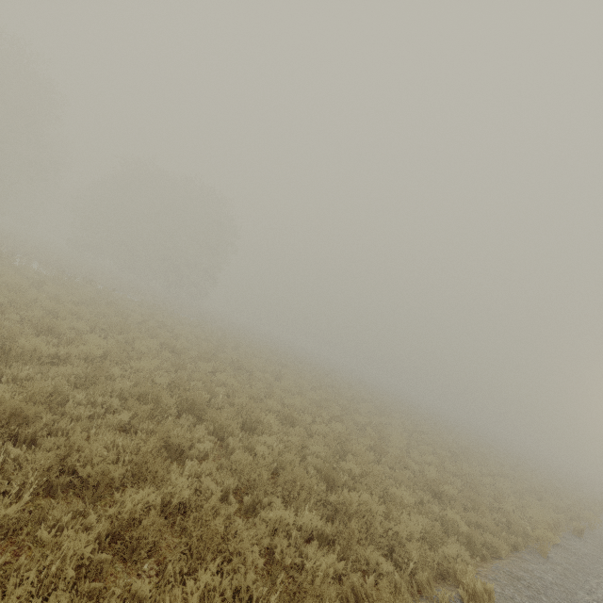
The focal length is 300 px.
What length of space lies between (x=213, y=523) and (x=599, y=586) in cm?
910

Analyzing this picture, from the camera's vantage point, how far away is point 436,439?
60.2 feet

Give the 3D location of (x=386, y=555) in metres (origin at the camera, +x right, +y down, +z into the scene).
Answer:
(1.59, 4.72, 5.61)

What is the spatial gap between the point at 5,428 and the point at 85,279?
68.5ft

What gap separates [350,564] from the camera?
453 cm

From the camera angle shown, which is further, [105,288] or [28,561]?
[105,288]

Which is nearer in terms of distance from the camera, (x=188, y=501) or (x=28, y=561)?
(x=28, y=561)

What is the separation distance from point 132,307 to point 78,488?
53.0 ft

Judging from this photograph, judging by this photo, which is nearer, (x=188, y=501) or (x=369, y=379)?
(x=188, y=501)

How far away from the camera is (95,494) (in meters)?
3.92

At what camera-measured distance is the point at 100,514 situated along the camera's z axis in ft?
12.3

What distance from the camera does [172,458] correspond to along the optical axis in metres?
5.62

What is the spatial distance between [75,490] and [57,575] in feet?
4.03

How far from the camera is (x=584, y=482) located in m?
32.7

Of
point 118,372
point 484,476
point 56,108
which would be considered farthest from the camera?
point 56,108

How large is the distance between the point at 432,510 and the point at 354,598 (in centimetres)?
528

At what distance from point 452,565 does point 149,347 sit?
10635 millimetres

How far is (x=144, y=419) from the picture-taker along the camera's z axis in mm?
5750

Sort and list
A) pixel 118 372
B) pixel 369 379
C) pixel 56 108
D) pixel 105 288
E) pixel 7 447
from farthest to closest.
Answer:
pixel 369 379
pixel 56 108
pixel 105 288
pixel 118 372
pixel 7 447
